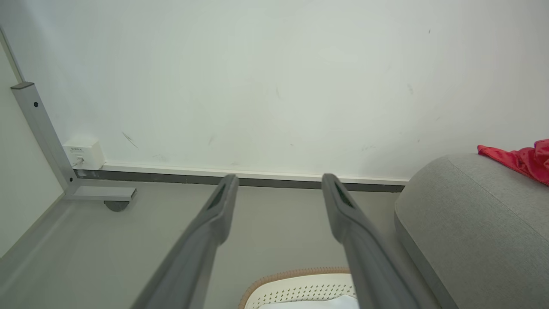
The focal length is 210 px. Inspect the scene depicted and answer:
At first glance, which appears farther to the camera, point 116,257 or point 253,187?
point 253,187

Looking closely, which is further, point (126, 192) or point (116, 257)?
point (126, 192)

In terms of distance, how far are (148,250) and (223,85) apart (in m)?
0.51

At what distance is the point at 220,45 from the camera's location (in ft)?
1.83

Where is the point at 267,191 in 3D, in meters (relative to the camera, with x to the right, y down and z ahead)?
(-0.028, 0.110, 0.828)

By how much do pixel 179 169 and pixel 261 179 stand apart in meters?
0.31

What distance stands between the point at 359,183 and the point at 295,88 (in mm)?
496

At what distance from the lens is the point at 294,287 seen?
0.43 meters

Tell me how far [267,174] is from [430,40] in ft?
2.18

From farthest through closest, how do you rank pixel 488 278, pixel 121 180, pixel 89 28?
1. pixel 121 180
2. pixel 89 28
3. pixel 488 278

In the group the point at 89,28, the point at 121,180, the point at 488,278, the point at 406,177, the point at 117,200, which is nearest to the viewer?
the point at 488,278

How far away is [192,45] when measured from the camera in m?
0.55

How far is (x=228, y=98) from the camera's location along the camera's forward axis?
0.64 m

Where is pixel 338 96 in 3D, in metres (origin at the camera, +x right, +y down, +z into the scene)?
(0.203, -0.215, 0.666)

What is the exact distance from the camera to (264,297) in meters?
0.41

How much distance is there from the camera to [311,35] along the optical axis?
56.4 centimetres

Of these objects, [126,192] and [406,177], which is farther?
[406,177]

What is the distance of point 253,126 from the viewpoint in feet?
2.30

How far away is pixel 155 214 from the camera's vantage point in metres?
0.67

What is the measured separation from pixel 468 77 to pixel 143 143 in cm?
110.5

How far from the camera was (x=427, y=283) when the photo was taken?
0.55 m

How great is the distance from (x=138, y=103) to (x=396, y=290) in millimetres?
754

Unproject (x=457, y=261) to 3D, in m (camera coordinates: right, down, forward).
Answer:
(0.410, 0.219, 0.451)
